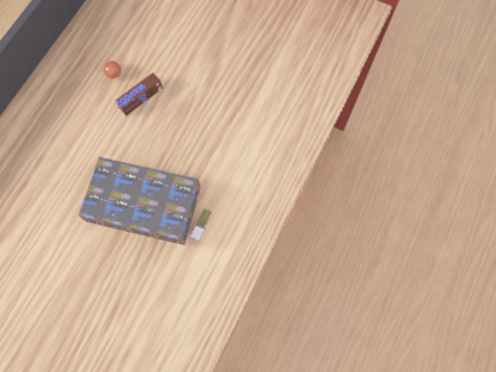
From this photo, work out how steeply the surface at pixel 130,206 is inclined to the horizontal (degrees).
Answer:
0
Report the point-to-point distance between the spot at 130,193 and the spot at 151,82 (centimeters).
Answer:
27
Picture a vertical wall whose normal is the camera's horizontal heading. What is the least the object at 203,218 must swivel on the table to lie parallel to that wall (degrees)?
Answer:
65
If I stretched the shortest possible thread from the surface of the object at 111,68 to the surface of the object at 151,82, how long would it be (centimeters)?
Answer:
6
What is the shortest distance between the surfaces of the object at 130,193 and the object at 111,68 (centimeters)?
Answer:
21
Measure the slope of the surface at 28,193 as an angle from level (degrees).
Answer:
0
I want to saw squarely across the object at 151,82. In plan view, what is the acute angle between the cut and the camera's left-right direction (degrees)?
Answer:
49
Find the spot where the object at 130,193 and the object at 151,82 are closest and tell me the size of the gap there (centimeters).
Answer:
13
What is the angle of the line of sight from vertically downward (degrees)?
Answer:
17
